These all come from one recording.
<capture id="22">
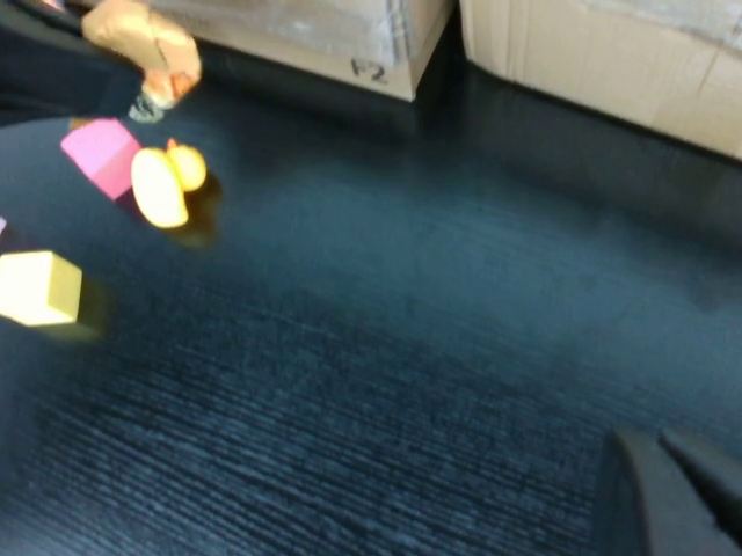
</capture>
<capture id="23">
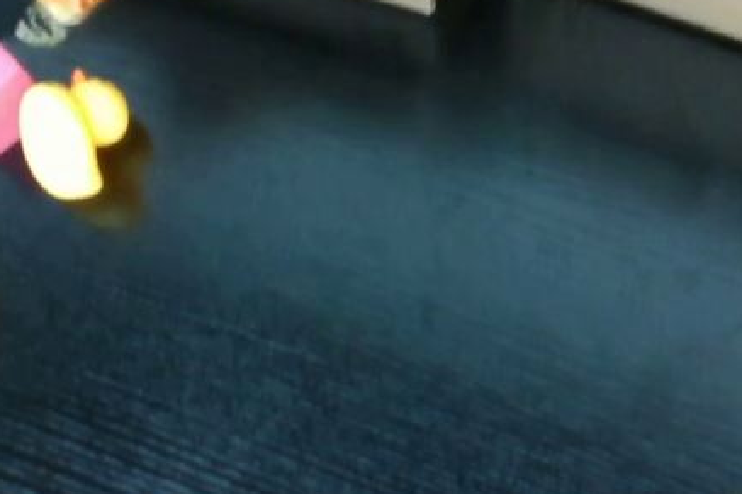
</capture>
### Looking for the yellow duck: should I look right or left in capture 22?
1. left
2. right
1

